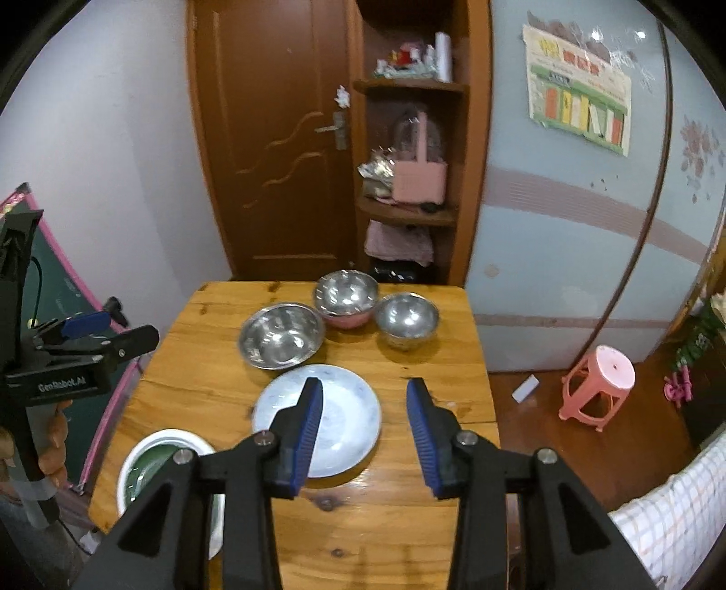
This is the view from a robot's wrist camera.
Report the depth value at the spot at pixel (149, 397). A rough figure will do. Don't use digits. three hundred ninety-seven millimetres
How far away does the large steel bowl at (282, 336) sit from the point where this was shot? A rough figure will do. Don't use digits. four hundred ninety-eight millimetres
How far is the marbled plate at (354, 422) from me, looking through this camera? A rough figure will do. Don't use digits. three hundred seventy-two millimetres
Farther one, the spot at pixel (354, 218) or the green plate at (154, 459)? the spot at pixel (354, 218)
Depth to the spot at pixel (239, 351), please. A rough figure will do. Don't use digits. four hundred twenty-one millimetres
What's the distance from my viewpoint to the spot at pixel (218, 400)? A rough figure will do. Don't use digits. four hundred five millimetres
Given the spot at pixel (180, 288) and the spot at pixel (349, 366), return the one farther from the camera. the spot at pixel (180, 288)
